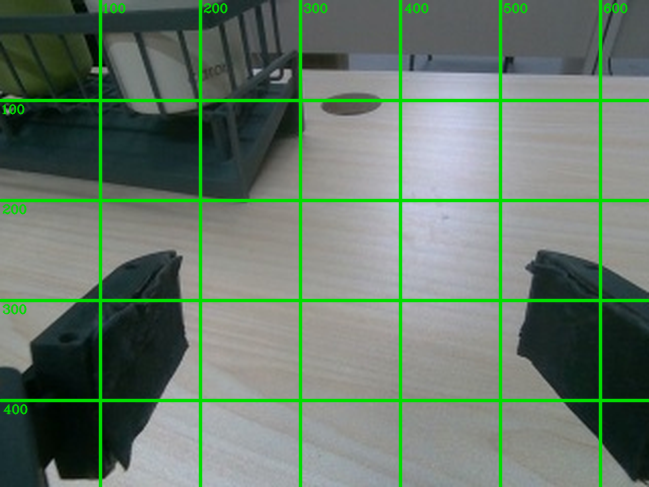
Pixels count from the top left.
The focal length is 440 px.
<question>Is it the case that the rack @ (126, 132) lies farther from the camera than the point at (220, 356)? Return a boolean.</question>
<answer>true</answer>
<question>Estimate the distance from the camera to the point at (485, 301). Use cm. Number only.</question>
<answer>18.7</answer>
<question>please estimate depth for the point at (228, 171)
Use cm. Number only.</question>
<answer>26.0</answer>
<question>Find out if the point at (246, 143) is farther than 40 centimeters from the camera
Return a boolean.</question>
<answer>false</answer>
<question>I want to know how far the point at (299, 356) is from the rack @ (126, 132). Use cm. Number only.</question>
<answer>21.5</answer>
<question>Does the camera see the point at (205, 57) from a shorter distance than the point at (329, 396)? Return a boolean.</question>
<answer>false</answer>
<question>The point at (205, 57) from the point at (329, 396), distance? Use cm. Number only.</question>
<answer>18.5</answer>
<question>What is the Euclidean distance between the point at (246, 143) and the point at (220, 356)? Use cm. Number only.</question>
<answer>14.1</answer>
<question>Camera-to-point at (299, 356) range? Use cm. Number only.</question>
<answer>17.1</answer>
